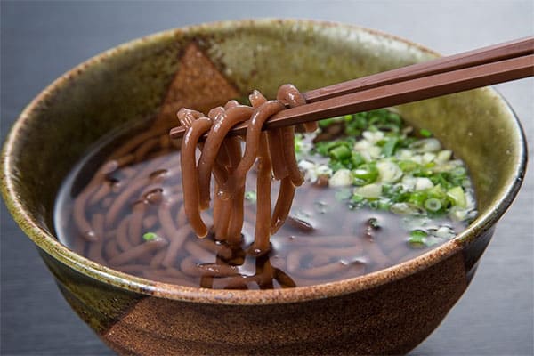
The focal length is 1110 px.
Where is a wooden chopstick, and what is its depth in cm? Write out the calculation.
Pixel: (428, 68)
Edge pixels: (305, 96), (533, 44)
Span in pixels = sqrt((533 - 305)^2 + (96 - 44)^2) = 234 px
Actual span ≈ 7.5 cm
Depth = focal length * actual span / span in pixels = 1110 * 7.5 / 234 = 35.6 cm
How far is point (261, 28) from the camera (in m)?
0.497
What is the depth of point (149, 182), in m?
0.450
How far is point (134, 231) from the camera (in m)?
0.421
